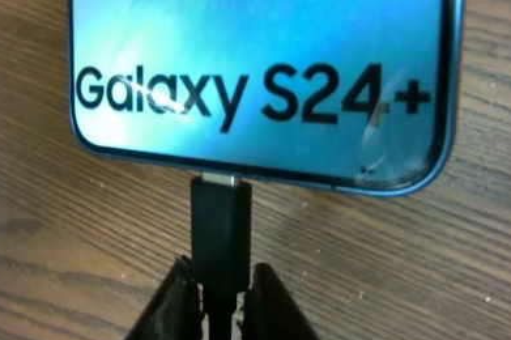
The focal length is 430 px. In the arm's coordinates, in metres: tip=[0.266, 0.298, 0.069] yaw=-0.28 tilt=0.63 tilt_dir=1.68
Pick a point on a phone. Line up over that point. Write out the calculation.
Phone: at (267, 4)
Where the gripper would land: (231, 283)
Gap right in the image ≈ 0.015 m
Gap up in the image ≈ 0.050 m
Image right, in the arm's axes = (cos(yaw), sin(yaw)) = (cos(-0.28), sin(-0.28)) = (0.961, -0.276)
Image up, in the arm's axes = (-sin(yaw), cos(yaw)) = (0.276, 0.961)
Move = gap right × image right + gap up × image up = 0.015 × (0.961, -0.276) + 0.050 × (0.276, 0.961) = (0.028, 0.044) m
Goal = tip + move = (0.266, 0.298) + (0.028, 0.044) = (0.294, 0.342) m
Length of the move = √(0.028² + 0.044²) = 0.052 m
Lined up to begin with (within 0.02 m)? 0.052 ≥ 0.02, so no
